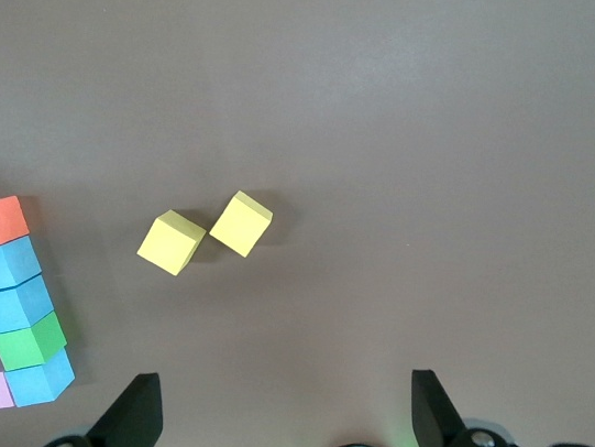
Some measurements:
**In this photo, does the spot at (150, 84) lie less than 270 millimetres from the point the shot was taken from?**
no

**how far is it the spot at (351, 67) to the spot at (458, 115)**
166 millimetres

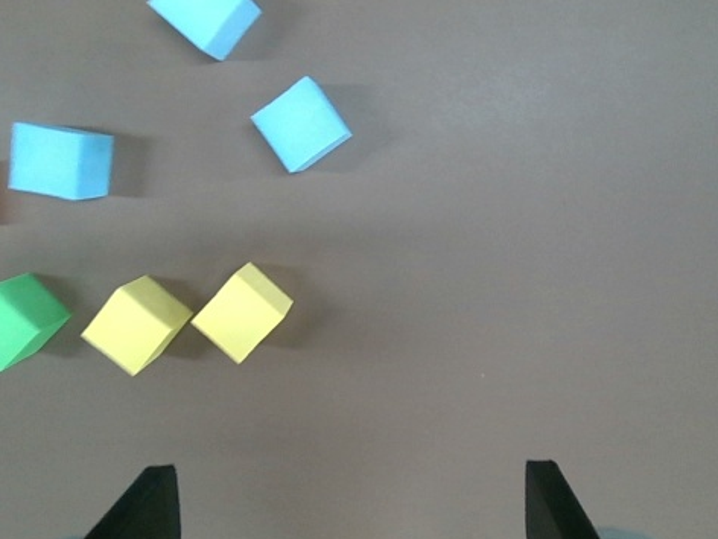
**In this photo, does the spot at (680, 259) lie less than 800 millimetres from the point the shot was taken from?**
yes

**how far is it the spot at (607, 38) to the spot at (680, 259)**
227 millimetres

